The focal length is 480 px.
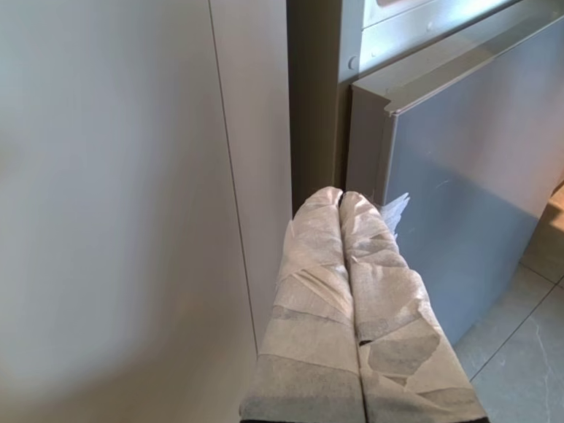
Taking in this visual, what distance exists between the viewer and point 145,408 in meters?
0.48

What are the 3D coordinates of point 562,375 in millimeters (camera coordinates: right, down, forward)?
(626, 367, 1032)

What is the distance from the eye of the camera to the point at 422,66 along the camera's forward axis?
43.1cm

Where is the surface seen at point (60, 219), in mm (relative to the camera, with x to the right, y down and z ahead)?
(-140, 6, 306)

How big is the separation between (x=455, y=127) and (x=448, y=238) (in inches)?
8.03

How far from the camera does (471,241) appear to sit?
27.87 inches

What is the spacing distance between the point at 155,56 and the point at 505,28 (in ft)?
1.26

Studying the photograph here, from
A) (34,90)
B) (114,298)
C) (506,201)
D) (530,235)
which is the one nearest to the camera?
(34,90)

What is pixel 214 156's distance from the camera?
1.217 ft

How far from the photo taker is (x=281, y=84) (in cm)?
38.2

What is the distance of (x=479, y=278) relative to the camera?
0.88 meters

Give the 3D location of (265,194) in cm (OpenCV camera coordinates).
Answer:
(-1.6, -1.6, 44.0)

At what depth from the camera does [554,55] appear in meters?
0.56

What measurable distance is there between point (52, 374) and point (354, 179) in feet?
0.99

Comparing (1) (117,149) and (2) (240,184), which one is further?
(2) (240,184)

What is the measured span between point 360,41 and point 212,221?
0.639 feet

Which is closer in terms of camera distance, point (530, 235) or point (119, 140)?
point (119, 140)

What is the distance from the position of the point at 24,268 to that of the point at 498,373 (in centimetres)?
103.7

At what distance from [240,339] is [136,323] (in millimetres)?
170

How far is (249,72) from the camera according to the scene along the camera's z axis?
1.155 ft

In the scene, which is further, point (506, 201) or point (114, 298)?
point (506, 201)

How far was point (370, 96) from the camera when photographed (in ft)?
1.29

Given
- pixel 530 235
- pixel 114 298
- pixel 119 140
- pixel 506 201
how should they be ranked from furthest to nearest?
pixel 530 235 → pixel 506 201 → pixel 114 298 → pixel 119 140
